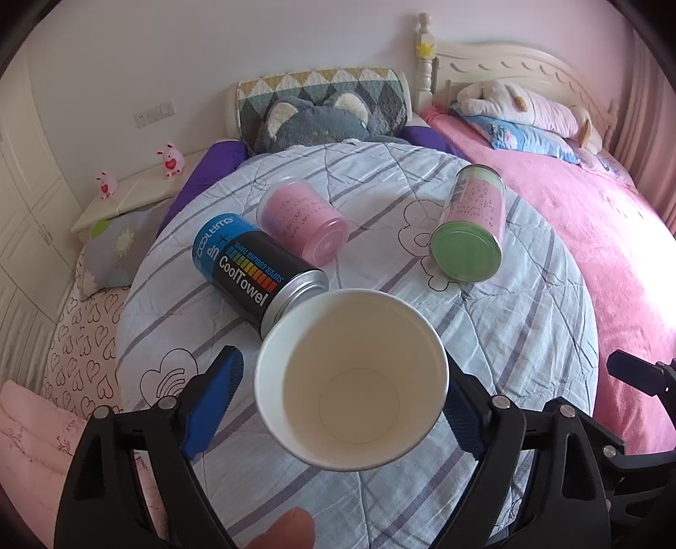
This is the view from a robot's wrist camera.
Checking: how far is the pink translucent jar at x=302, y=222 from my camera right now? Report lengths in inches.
8.3 inches.
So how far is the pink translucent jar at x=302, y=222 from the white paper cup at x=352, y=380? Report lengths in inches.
5.4 inches.
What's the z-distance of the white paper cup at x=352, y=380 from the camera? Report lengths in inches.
4.5 inches.
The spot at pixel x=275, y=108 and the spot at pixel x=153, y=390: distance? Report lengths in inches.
37.1 inches.
